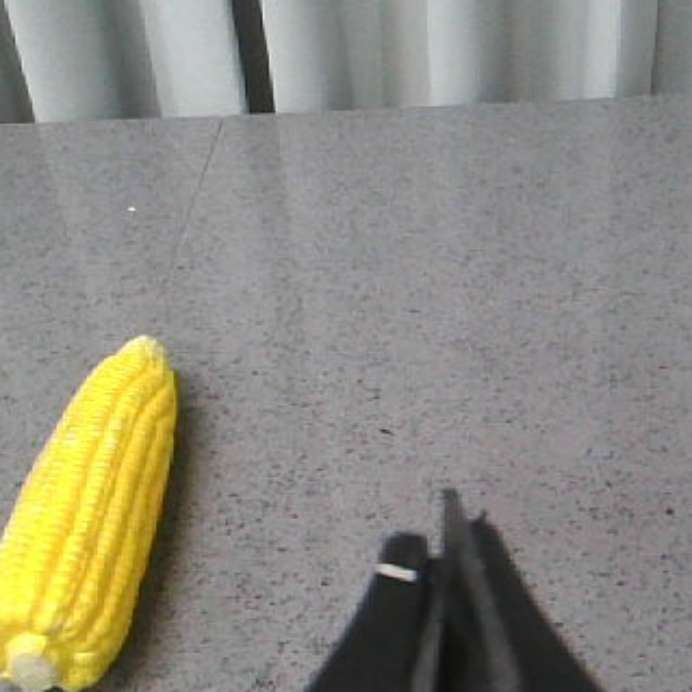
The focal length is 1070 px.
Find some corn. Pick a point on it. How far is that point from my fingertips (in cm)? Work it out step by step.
Where the fingertips would meet: at (454, 612), depth ≈ 11.7 cm
Corn: at (59, 582), depth ≈ 34.4 cm
Forward = object depth − fingertip depth = 34.4 − 11.7 = 22.7 cm
Right of the fingertips ≈ -12.0 cm
Down from the fingertips ≈ 5.2 cm
Distance = √(forward² + right² + down²) = √(22.7² + (-12.0)² + 5.2²) = 26.2 cm
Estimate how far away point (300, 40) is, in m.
0.75
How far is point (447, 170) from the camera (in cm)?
67.9
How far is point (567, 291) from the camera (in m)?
0.56
